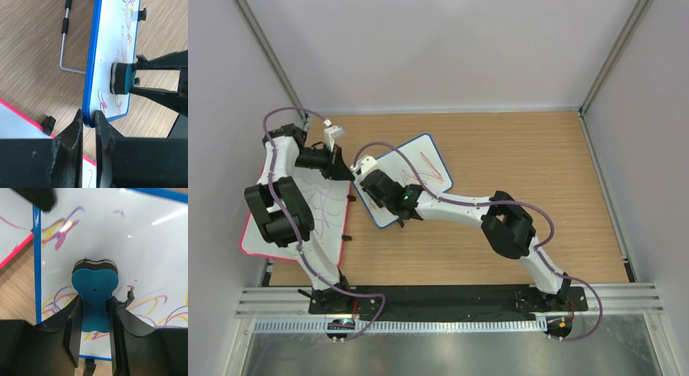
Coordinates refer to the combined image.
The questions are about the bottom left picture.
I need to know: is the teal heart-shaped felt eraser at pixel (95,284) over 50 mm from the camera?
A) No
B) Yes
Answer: B
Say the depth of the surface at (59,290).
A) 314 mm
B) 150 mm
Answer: B
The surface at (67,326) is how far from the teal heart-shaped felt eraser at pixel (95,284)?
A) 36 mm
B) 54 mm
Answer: B
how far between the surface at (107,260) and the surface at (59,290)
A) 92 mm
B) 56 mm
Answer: B
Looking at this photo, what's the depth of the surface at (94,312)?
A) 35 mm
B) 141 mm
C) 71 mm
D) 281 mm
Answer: B
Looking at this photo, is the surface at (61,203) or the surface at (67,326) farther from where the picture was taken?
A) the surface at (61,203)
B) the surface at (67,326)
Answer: A
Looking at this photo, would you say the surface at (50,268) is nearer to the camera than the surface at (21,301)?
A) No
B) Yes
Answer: B
